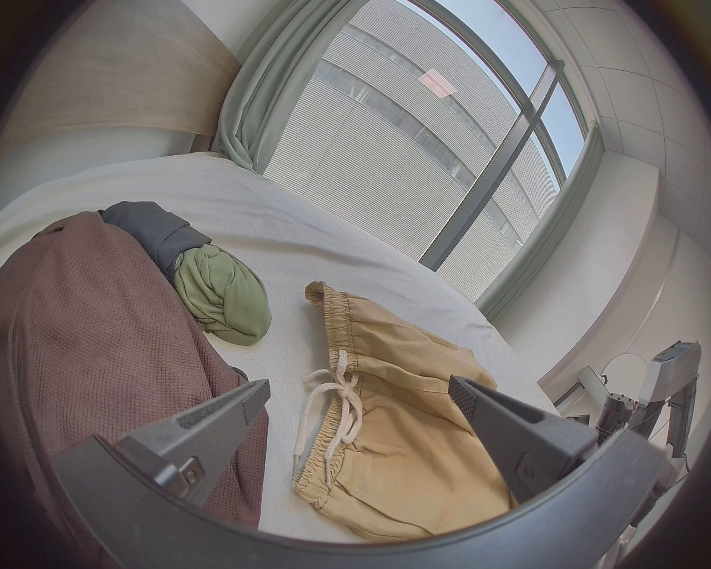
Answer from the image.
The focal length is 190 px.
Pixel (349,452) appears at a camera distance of 13.8 centimetres.
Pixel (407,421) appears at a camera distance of 18.1 centimetres.
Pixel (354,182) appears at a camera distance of 108.2 centimetres.
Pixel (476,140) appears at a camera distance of 102.3 centimetres.
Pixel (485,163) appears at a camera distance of 112.6 centimetres.
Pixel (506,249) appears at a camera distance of 145.0 centimetres.
